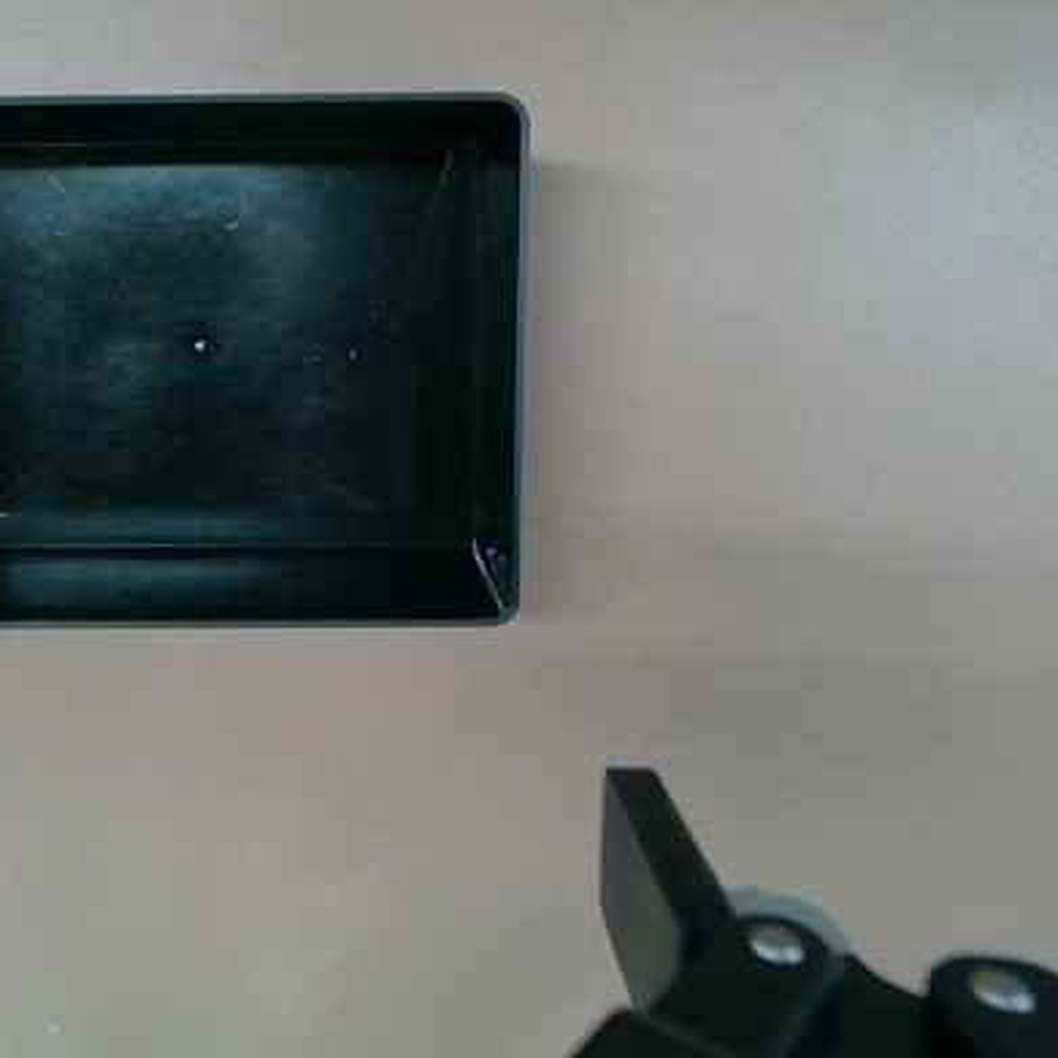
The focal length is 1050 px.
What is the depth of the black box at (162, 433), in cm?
49.1
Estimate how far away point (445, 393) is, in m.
0.57
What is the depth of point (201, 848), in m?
0.61
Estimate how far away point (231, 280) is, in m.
0.56
